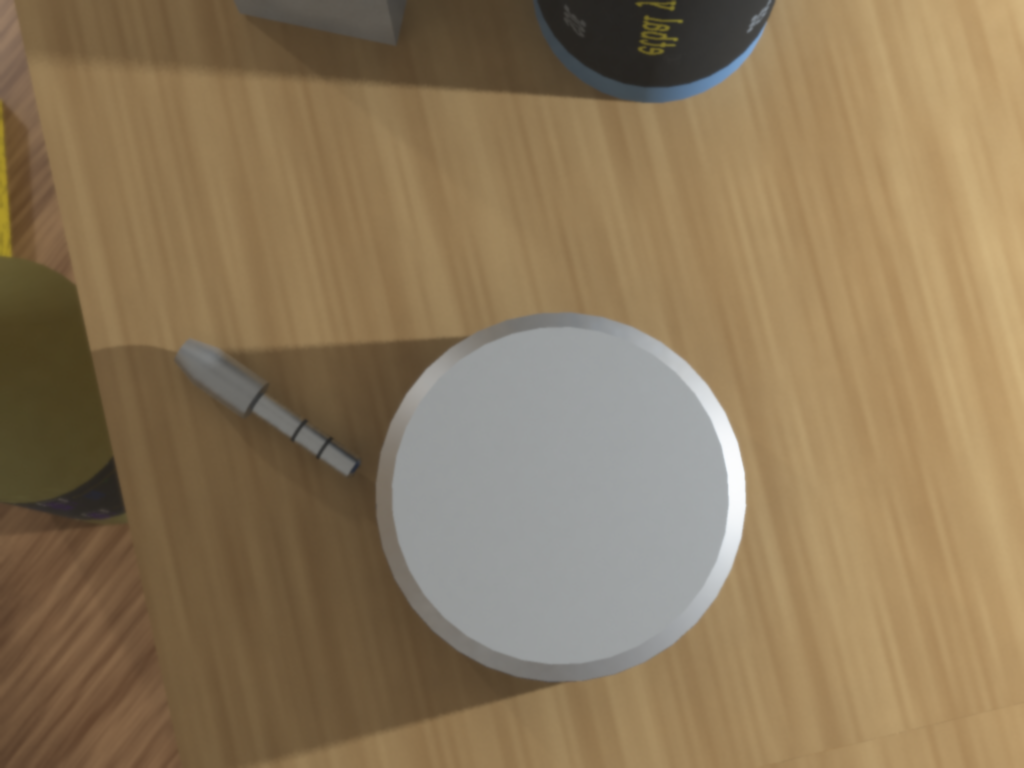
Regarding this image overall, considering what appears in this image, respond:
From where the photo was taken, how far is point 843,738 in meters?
0.493

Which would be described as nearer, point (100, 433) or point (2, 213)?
point (100, 433)

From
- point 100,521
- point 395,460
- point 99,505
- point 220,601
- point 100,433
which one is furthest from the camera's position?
point 100,521

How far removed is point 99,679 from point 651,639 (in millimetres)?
406

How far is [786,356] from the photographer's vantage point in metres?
0.503

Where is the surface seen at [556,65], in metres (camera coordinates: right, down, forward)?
(0.011, -0.080, 0.512)

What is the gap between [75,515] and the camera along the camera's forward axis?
748mm

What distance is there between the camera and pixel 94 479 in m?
0.675

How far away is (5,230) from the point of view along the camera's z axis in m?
0.823

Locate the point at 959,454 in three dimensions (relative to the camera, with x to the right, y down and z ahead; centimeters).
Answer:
(11.0, 1.7, 50.0)

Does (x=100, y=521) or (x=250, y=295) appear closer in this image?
(x=250, y=295)

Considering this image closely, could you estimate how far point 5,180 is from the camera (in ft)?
2.726

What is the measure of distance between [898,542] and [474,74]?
15.7 centimetres

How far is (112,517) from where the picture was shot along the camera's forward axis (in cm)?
78.2

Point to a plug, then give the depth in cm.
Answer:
(260, 403), 49.4 cm

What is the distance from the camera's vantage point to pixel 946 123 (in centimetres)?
51.0

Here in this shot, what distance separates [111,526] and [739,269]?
0.390 m

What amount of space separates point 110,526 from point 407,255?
13.84 inches
